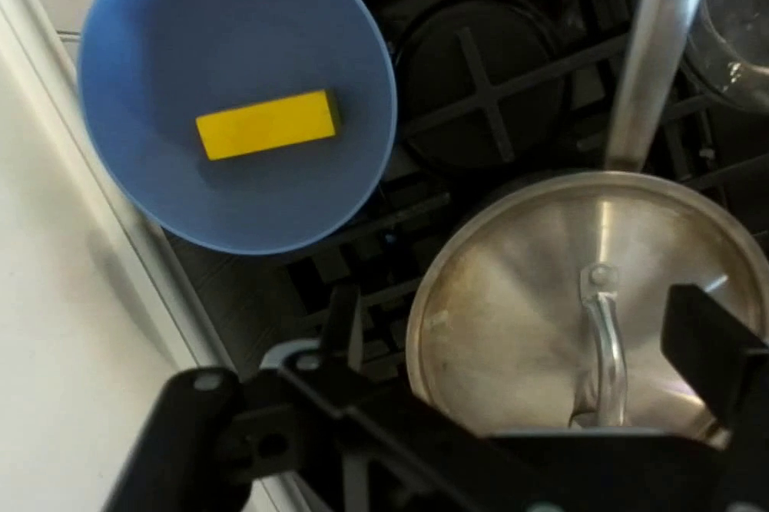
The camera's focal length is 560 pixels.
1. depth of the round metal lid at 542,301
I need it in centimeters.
~30.4cm.
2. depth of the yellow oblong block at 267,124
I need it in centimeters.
~33.8cm.
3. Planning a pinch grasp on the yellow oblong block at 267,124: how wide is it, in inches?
~1.1in.
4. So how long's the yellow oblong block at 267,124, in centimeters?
~8.3cm.
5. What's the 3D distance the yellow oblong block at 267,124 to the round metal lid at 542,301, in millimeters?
~190mm.
